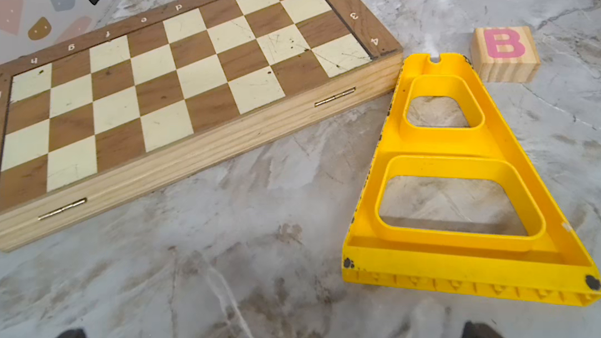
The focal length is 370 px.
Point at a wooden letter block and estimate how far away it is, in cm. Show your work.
Pixel: (504, 55)
Endpoints: (504, 28), (507, 81)
Span in the image = sqrt((507 - 504)**2 + (81 - 28)**2) = 53 px
True span ~ 3.2 cm
Depth = focal length * true span / span in the image = 370 * 3.2 / 53 = 22.3 cm
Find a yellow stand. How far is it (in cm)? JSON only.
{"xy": [538, 268], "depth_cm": 14.8}
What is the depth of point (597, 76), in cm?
21.7
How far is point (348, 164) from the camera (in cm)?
20.6
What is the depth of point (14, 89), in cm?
24.7
